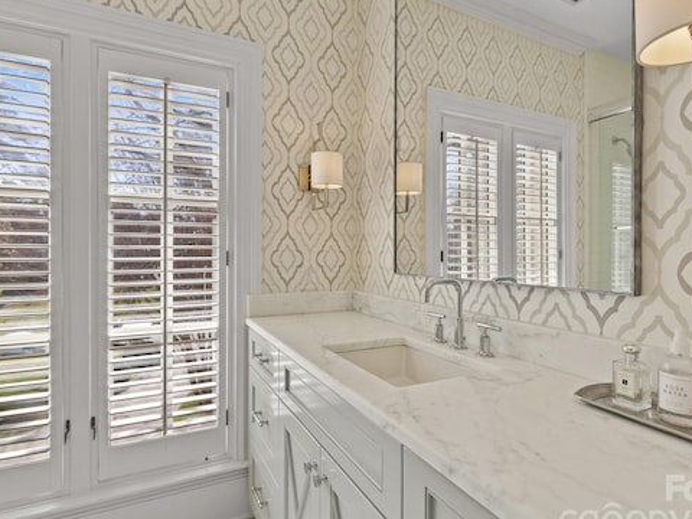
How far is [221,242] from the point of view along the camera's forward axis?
203 cm

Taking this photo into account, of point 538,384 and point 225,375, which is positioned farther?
point 225,375

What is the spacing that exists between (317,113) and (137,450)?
1.84m

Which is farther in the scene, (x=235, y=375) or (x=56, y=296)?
(x=235, y=375)

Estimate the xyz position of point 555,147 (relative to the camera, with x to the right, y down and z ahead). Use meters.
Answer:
(0.63, -0.34, 1.24)

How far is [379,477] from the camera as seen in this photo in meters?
0.92

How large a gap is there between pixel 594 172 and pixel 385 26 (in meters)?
1.43

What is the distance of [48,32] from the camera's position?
5.65 ft

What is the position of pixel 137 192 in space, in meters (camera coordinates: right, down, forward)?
(-0.91, -0.30, 1.86)

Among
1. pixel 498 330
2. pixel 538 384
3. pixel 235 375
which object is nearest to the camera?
pixel 538 384

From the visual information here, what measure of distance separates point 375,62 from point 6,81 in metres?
1.61

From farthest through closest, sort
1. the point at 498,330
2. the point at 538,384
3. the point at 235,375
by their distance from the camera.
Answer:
the point at 235,375
the point at 498,330
the point at 538,384

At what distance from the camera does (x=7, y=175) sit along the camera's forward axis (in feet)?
5.47

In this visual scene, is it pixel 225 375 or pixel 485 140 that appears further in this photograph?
pixel 225 375

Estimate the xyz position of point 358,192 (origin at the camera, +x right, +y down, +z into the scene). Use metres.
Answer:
(0.07, -0.38, 2.35)

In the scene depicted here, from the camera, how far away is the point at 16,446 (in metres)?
1.71

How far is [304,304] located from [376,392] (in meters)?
1.23

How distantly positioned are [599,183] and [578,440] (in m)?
0.68

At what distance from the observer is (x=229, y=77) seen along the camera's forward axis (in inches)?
80.2

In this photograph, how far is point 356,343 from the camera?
5.04 ft

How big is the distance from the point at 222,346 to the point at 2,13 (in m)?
1.61

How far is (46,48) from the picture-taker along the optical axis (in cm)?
172

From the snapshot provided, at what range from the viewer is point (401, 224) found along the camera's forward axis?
6.43ft
